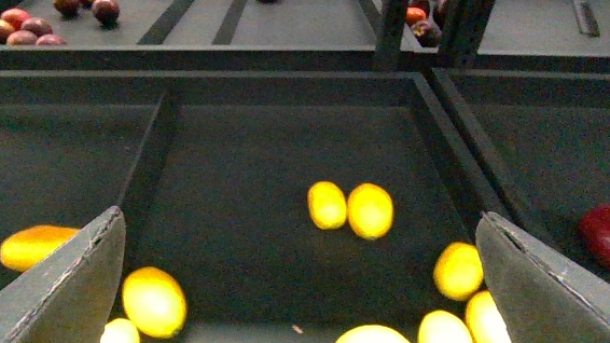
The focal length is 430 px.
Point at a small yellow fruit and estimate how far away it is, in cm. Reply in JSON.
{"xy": [369, 205], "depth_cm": 62.1}
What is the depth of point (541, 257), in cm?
8.2
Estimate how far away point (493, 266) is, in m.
0.095
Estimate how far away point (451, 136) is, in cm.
73.3
